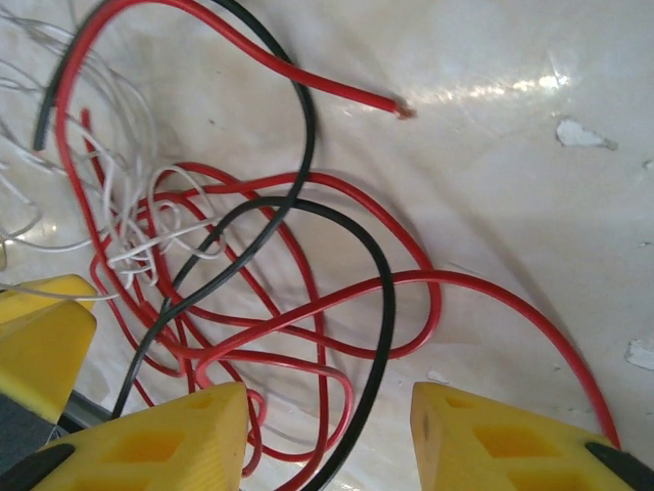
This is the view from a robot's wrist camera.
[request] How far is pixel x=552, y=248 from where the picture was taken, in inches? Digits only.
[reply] 3.8
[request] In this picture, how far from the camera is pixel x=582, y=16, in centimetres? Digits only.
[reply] 7.8
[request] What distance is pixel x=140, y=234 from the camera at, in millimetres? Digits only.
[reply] 178
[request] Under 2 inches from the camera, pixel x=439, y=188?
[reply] nope
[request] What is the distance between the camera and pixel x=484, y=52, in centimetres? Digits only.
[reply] 9.0
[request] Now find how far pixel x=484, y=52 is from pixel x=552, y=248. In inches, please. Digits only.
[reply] 1.9
